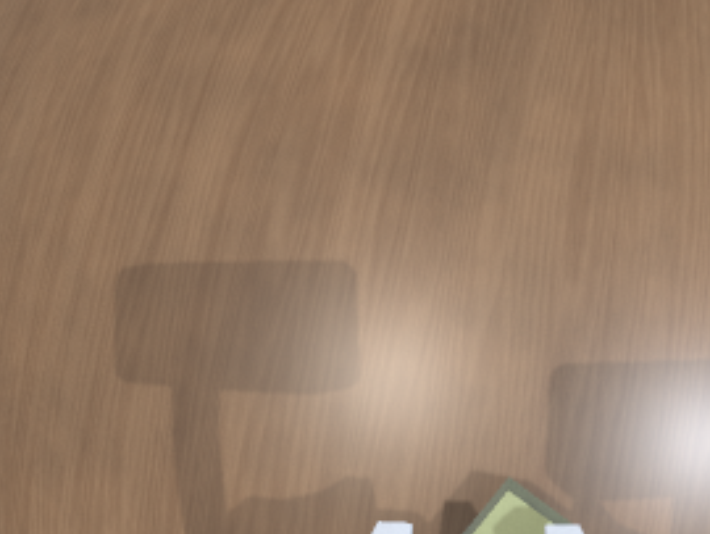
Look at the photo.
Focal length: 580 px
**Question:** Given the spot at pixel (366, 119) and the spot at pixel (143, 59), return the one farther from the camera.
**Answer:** The spot at pixel (143, 59).

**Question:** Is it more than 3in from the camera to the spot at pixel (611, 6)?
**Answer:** Yes.

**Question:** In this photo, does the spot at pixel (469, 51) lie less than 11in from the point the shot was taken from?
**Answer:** Yes.

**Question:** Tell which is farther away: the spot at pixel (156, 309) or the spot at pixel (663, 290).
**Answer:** The spot at pixel (156, 309).

